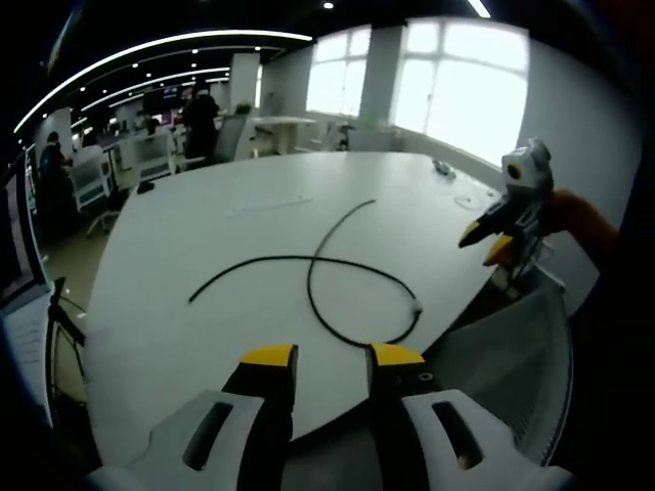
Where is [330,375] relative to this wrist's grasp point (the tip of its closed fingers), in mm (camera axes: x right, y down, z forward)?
(-4, 134, 169)

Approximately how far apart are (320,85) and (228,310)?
4.21m

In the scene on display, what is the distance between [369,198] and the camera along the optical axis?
79.6 centimetres

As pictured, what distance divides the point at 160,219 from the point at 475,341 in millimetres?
868

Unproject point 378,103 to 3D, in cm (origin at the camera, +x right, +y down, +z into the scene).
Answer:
(66.5, -200.5, 249.3)

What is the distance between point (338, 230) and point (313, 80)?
4.17 m

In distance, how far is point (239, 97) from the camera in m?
3.42

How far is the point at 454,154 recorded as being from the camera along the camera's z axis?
6.644ft

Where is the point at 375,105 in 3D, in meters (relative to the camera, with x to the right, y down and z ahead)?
(0.628, -1.993, 2.536)

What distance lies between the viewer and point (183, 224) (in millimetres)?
542

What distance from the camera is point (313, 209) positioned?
680 millimetres

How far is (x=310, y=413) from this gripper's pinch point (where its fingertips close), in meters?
0.21

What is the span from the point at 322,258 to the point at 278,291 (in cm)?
13.3

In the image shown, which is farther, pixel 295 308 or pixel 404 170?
pixel 404 170

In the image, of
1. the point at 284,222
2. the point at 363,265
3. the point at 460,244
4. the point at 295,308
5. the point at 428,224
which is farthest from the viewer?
the point at 428,224

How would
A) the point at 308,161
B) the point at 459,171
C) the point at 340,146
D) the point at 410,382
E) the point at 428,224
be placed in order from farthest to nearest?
1. the point at 340,146
2. the point at 459,171
3. the point at 308,161
4. the point at 428,224
5. the point at 410,382

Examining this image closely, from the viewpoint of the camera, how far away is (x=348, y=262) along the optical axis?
0.49 m

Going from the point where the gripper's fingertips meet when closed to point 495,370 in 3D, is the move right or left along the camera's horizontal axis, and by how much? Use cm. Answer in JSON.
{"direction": "right", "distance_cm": 19.0}

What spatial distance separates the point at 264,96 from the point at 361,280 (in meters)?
6.00

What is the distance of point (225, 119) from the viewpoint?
1189 millimetres

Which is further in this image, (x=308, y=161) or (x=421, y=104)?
(x=421, y=104)

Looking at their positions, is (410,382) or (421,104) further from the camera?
(421,104)

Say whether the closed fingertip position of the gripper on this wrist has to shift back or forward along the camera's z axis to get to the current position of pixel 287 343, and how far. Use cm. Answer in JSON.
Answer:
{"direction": "forward", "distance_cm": 20.6}

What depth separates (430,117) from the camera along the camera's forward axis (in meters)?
2.11

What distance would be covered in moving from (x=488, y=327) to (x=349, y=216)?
0.51 meters

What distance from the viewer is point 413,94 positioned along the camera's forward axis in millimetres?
2129

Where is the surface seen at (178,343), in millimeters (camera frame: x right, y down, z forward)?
(-258, 163, 276)
